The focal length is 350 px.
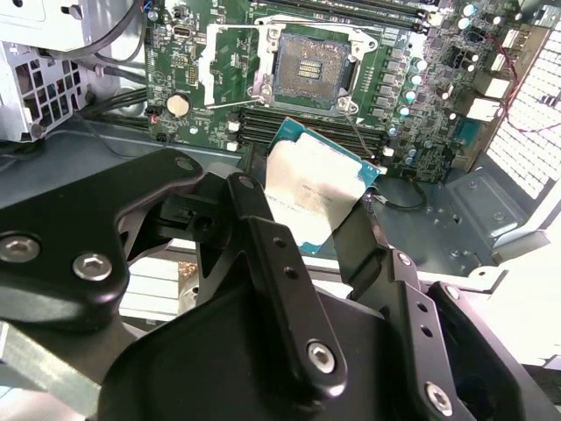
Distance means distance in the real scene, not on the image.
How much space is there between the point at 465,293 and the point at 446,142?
161 mm

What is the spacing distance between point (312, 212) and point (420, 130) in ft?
0.753

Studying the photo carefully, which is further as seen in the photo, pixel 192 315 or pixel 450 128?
pixel 450 128

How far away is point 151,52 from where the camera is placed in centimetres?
29.7

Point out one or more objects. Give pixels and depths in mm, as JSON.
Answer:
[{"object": "chip", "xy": [319, 175], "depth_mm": 143}, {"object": "socket", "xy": [306, 70], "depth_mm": 300}]

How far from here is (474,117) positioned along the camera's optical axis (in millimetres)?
293

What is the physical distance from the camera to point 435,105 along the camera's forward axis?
1.037 feet

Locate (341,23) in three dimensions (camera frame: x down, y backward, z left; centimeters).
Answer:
(-14.9, -27.8, -5.0)

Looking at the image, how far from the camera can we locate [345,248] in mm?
145

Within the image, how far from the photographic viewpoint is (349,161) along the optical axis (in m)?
0.143

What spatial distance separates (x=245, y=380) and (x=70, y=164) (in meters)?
0.287

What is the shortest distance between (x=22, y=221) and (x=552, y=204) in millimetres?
270

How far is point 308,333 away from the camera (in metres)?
0.066

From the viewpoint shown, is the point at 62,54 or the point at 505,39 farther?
the point at 505,39

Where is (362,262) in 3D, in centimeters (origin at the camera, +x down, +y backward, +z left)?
(2.0, -13.1, -3.1)

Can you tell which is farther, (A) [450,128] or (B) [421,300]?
(A) [450,128]

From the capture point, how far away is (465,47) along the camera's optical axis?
0.286 m

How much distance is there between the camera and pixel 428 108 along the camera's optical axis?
31.8 centimetres
